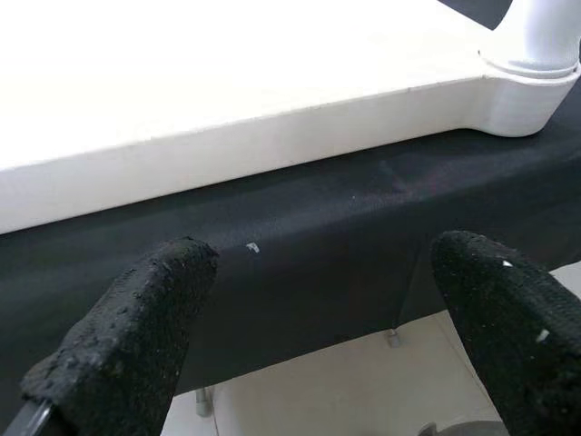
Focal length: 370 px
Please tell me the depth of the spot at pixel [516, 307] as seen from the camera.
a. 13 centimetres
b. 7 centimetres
b. 7 centimetres
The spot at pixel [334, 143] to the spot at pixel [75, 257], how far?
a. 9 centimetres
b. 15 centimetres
b. 15 centimetres
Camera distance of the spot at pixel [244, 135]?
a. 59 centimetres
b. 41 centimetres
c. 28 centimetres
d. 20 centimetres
d. 20 centimetres
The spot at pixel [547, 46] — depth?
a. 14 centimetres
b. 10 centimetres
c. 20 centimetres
c. 20 centimetres
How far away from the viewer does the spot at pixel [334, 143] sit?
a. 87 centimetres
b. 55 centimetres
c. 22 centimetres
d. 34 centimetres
c. 22 centimetres
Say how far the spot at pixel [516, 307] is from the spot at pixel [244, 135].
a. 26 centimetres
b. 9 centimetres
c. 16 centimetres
c. 16 centimetres
